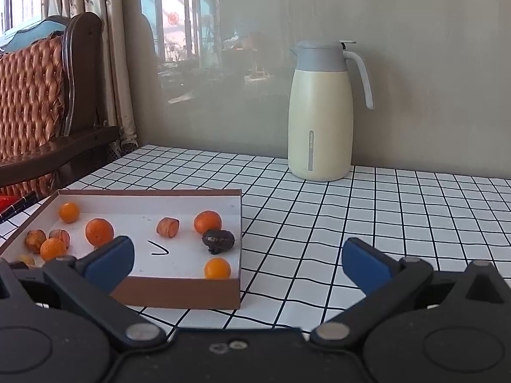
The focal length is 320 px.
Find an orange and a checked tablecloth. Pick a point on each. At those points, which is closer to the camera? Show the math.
Orange: pixel (218, 268), depth ≈ 35.7 cm
Checked tablecloth: pixel (420, 225), depth ≈ 44.9 cm
Compare the depths: 35.7 < 44.9
Closer: orange
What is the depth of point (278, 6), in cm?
67.3
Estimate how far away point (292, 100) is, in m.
0.62
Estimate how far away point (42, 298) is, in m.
0.07
